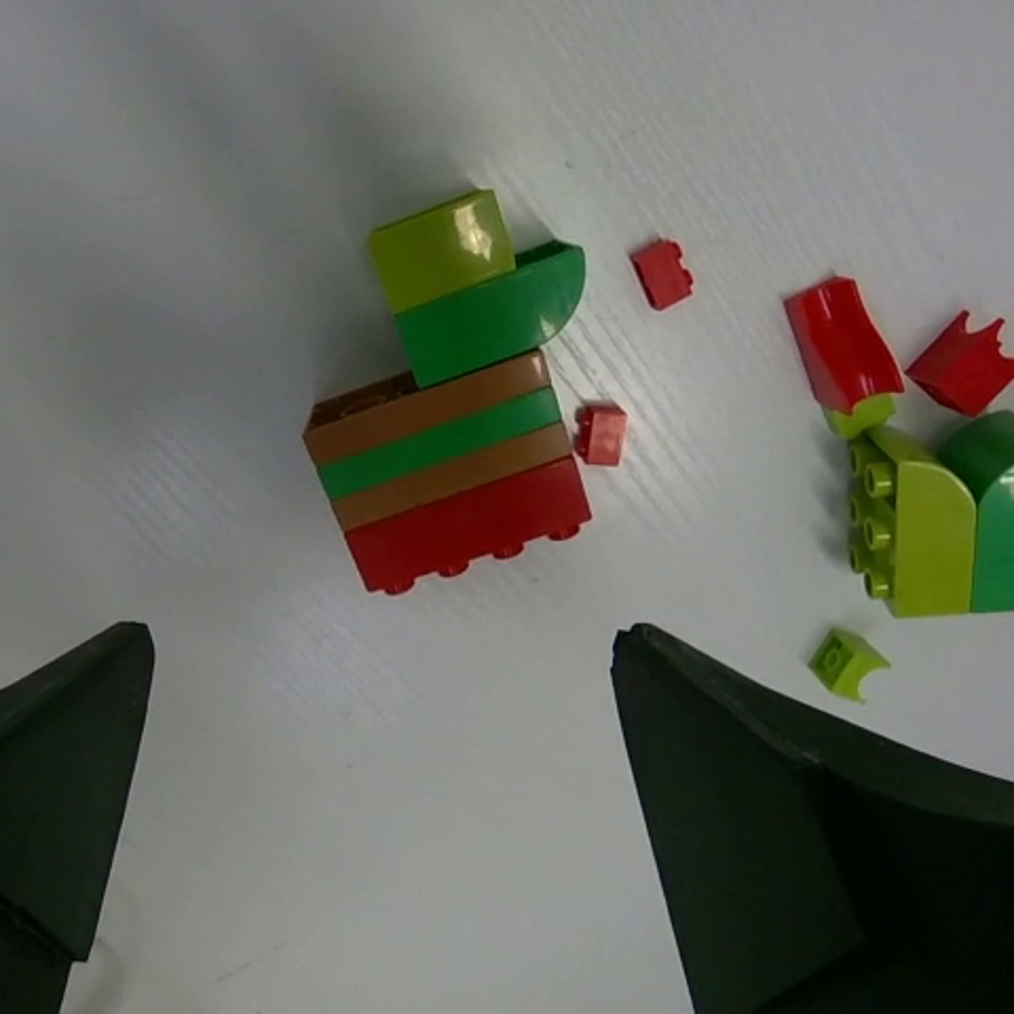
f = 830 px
**Question:** Suppose someone at the camera is told the green lego near (1002, 455) is rightward of the lego block near (448, 248). Were they told the truth?
**Answer:** Yes

**Question:** If this photo were rotated 180 degrees, would the green lego near (1002, 455) end up to the left or right of the lego block near (448, 248)?
**Answer:** Left

